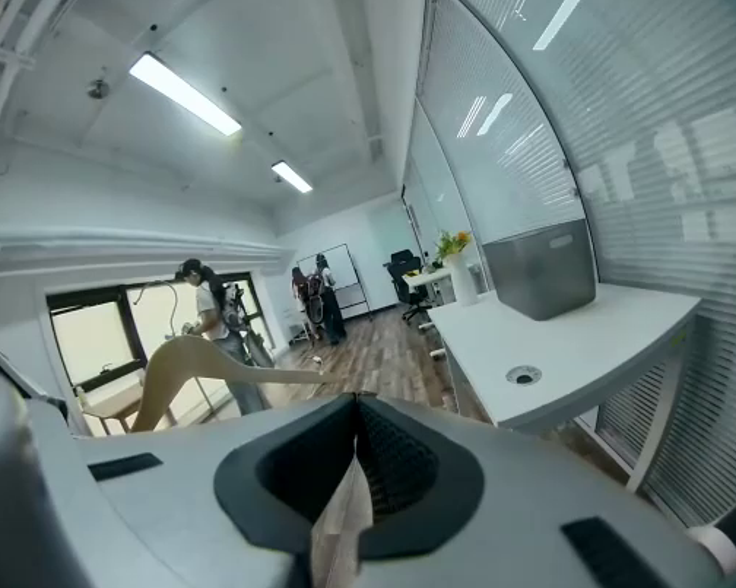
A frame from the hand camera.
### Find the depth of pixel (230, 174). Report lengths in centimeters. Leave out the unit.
292

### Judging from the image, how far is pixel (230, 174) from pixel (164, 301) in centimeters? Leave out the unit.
220

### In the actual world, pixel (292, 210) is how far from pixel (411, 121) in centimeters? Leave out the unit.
353

